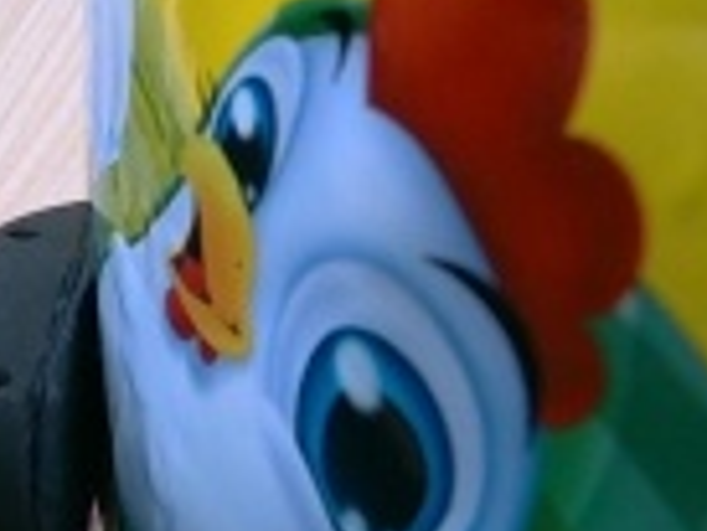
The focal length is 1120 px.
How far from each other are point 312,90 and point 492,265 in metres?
0.014

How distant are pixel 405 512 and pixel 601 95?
24mm

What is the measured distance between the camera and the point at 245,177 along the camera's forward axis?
0.212 ft

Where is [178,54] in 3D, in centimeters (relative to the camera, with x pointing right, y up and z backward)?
(-1.1, 1.3, -6.9)

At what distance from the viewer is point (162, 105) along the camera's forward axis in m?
0.071

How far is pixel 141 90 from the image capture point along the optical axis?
73 mm

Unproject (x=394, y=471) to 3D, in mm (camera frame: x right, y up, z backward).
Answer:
(2, -11, -60)

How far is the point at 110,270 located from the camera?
82 mm

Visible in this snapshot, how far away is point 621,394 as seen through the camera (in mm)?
52

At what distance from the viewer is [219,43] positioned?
65 mm

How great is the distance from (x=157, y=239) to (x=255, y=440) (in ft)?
0.050

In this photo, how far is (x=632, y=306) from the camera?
1.99 inches

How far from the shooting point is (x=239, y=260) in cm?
6.6

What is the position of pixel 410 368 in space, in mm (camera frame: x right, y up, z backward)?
(3, -5, -58)

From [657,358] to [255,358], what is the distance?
2.5 cm

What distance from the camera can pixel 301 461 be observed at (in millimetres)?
64

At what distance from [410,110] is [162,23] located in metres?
0.022
